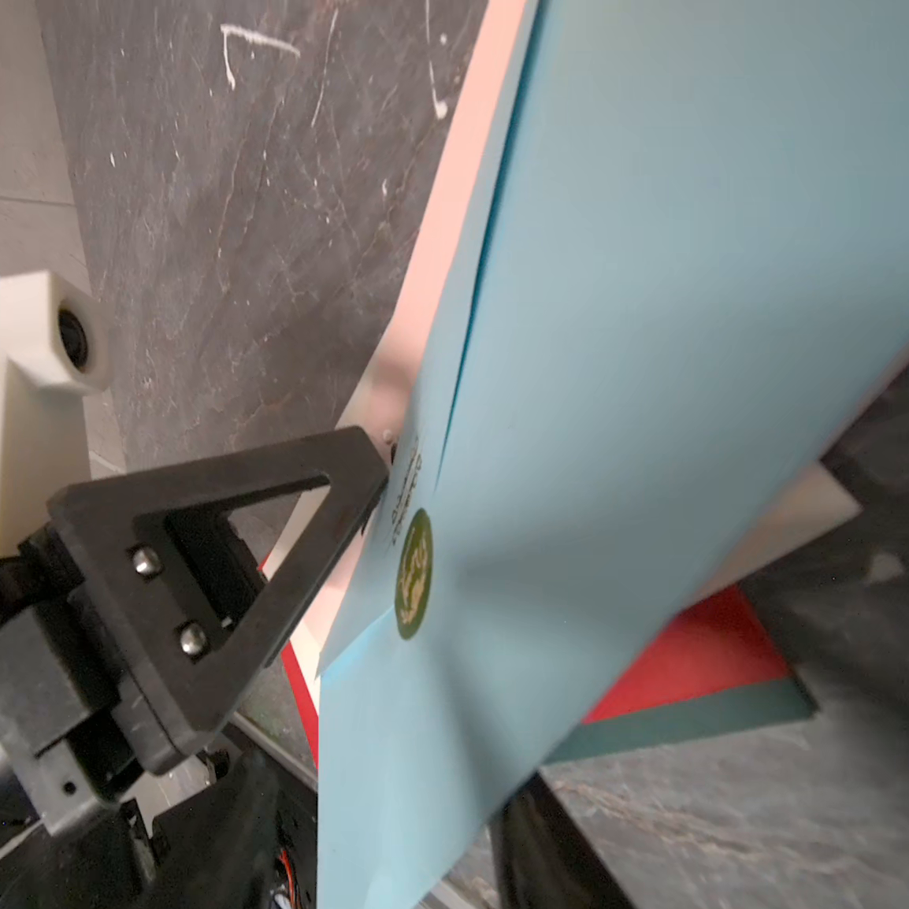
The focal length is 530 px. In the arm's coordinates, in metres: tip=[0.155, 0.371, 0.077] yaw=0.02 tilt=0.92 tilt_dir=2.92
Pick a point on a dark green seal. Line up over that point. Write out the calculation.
Dark green seal: at (413, 579)
Spot straight below the gripper: (596, 644)
Error right in the image ≈ -0.033 m
Error up in the image ≈ 0.014 m
Image right, in the arm's axes = (cos(yaw), sin(yaw)) = (cos(0.02), sin(0.02)) = (1.000, 0.020)
Image up, in the arm's axes = (-sin(yaw), cos(yaw)) = (-0.020, 1.000)
Move = error right * image right + error up * image up = -0.033 * (1.000, 0.020) + 0.014 * (-0.020, 1.000) = (-0.033, 0.013) m
New position = tip + move = (0.155, 0.371) + (-0.033, 0.013) = (0.122, 0.384) m
Distance to move = sqrt((-0.033)^2 + 0.013^2) = 0.035 m
Already lined up (within 0.02 m)? 0.035 >= 0.02, so no
